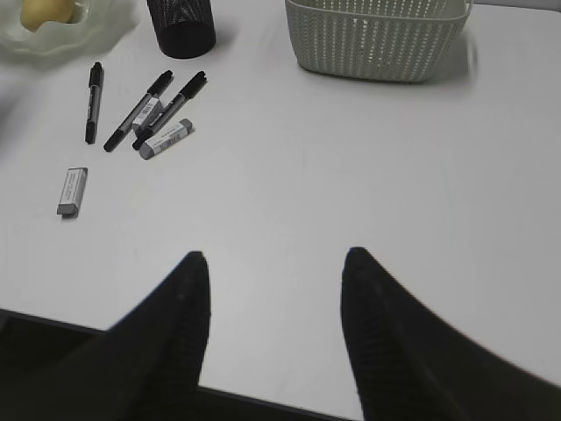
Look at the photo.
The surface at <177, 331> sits 86 mm from the camera.
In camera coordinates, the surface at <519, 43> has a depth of 541 mm.
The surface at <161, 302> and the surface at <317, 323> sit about 257 mm from each other.
